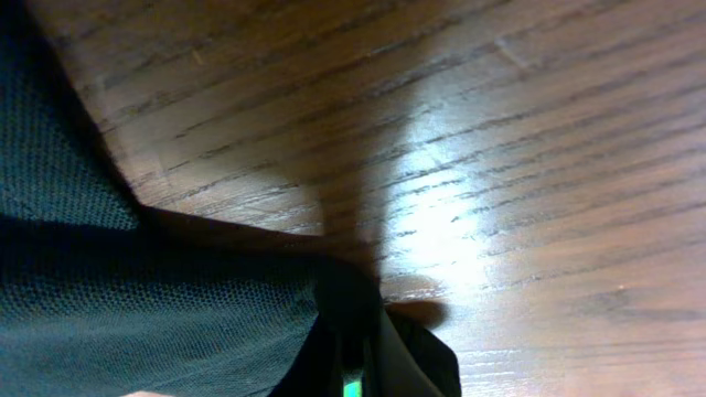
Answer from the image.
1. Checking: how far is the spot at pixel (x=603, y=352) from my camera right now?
Maybe 13.5 centimeters.
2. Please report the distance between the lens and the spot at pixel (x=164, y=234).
That's 7.1 centimeters.
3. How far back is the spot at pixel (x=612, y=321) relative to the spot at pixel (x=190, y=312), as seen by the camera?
The spot at pixel (x=612, y=321) is farther by 3.2 centimeters.
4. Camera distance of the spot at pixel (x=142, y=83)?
About 4.5 centimeters from the camera.
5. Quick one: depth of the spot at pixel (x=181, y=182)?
I'd say 5.9 centimeters.
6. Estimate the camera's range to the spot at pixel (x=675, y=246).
About 7.6 centimeters.
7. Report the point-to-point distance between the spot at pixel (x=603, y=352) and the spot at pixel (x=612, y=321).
Estimated: 3.5 centimeters.
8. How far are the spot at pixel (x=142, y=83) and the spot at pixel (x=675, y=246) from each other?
Close to 10.4 centimeters.
